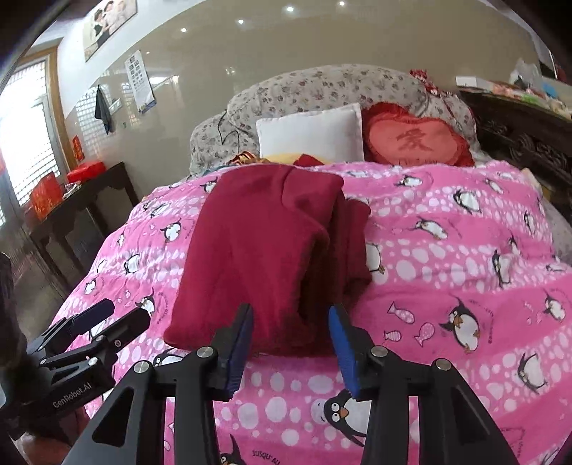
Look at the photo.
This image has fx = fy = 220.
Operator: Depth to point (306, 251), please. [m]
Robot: Roughly 0.155 m
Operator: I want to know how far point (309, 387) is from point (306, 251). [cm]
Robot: Roughly 10.5 cm
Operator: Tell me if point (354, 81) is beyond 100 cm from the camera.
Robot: No
